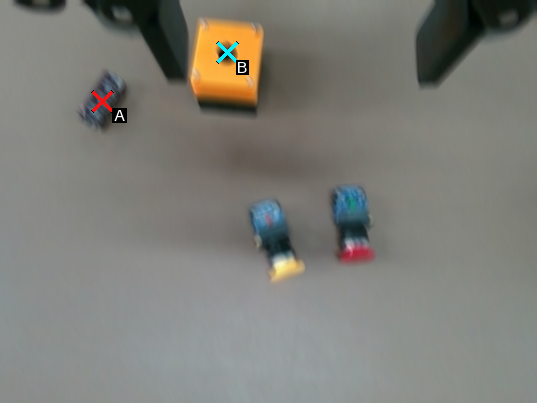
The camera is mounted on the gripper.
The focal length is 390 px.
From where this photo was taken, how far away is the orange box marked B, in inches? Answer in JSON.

{"result_in": 17.2}

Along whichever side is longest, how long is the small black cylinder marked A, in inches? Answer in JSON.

{"result_in": 2.5}

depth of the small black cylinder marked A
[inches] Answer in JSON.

{"result_in": 17.9}

